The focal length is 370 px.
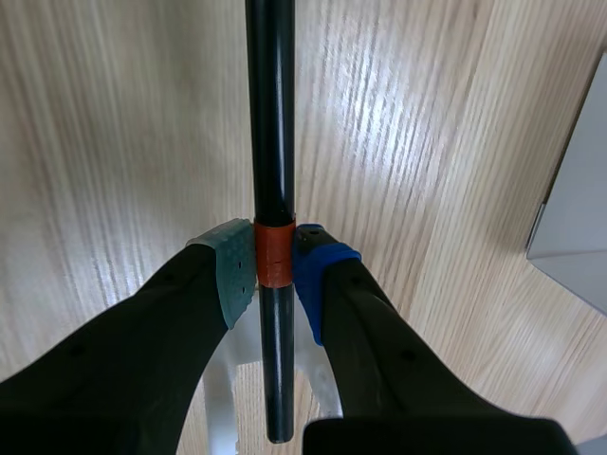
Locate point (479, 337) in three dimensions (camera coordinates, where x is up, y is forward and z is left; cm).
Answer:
(-7.6, 24.9, -11.5)

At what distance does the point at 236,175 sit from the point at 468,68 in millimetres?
102

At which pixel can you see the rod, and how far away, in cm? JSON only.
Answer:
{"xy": [270, 124], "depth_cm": 9.1}

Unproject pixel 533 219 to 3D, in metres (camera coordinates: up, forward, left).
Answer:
(0.003, 0.205, -0.125)

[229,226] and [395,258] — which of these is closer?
[229,226]

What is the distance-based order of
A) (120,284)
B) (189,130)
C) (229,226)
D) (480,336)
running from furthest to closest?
(480,336) > (120,284) > (189,130) > (229,226)

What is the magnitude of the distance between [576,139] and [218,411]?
0.200 m

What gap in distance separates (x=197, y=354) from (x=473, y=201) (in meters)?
0.153

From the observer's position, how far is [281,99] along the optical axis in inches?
3.49

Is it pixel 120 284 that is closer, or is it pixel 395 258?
pixel 120 284

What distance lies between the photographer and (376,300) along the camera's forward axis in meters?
0.078

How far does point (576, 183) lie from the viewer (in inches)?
7.10

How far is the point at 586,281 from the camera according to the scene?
0.182 metres

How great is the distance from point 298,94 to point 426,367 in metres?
0.104

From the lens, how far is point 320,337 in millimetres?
99

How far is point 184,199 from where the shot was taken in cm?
14.2

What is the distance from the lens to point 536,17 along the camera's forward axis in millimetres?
145

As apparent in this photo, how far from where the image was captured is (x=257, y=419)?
226mm
